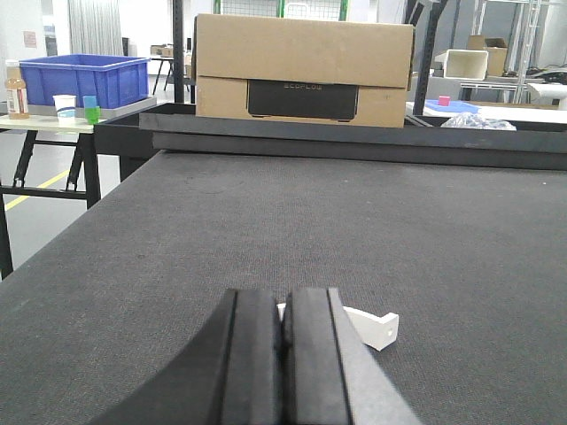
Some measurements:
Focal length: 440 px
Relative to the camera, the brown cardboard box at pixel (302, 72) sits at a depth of 36.5 inches.
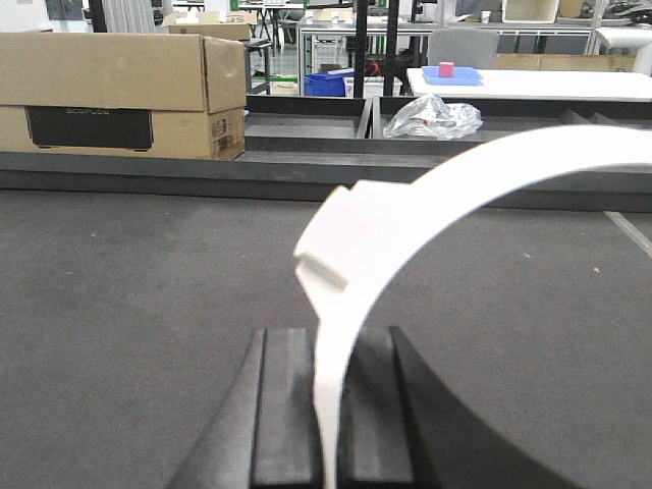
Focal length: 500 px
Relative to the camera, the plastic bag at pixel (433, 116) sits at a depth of 61.1 inches.
